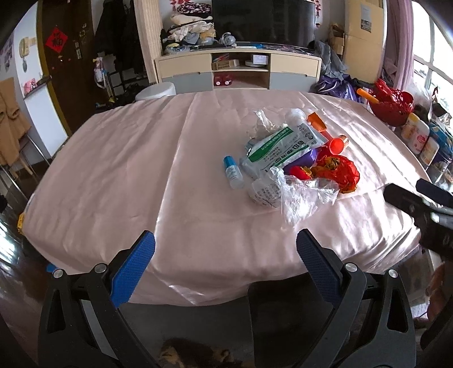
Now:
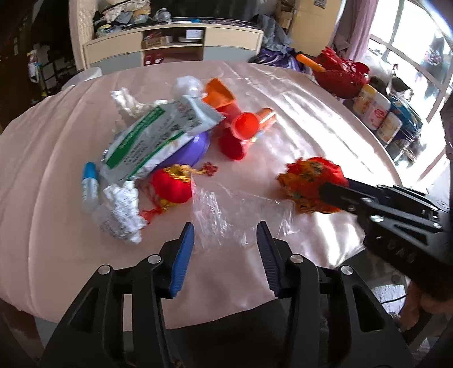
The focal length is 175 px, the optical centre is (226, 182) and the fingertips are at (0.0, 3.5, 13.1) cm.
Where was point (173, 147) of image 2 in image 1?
[300, 154]
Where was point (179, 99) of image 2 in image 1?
[300, 125]
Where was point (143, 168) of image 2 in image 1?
[282, 163]
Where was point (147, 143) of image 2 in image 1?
[281, 149]
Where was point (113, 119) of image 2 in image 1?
[239, 129]
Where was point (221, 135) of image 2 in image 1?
[320, 150]
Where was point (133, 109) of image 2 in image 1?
[268, 126]
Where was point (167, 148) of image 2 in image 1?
[297, 154]
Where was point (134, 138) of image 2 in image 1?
[272, 145]
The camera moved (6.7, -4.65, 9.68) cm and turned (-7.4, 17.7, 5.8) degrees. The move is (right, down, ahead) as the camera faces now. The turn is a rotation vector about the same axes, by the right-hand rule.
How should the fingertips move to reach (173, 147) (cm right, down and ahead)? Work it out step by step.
In image 1: (300, 154)
Lens distortion: too large to triangulate
Estimated depth: about 13.7 cm
Right of the camera: about -4.3 cm
Down from the camera: about -2.9 cm
From the fingertips = (right, down, depth) - fingertips = (-4.3, -2.9, 13.7) - (0.0, 3.5, 13.1) = (-4.3, -6.4, 0.6) cm
Is that point where the fingertips would close? no
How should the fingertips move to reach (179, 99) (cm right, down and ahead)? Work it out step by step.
In image 1: (300, 125)
Lens distortion: too large to triangulate
Estimated depth: about 14.3 cm
Right of the camera: about -4.4 cm
Down from the camera: about -7.5 cm
From the fingertips = (right, down, depth) - fingertips = (-4.4, -7.5, 14.3) - (0.0, 3.5, 13.1) = (-4.4, -11.0, 1.2) cm
Is that point where the fingertips would close? no
